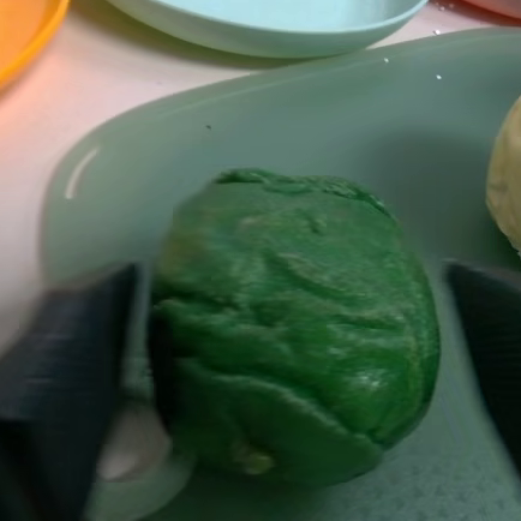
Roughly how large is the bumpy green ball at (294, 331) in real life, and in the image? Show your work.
Actual size ≈ 5.8 cm
Edge pixels: (279, 479), (311, 177)
Size in the image = sqrt((311 - 279)^2 + (479 - 177)^2) = 304 px
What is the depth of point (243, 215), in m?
0.087
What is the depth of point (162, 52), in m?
0.199
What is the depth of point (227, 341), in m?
0.074
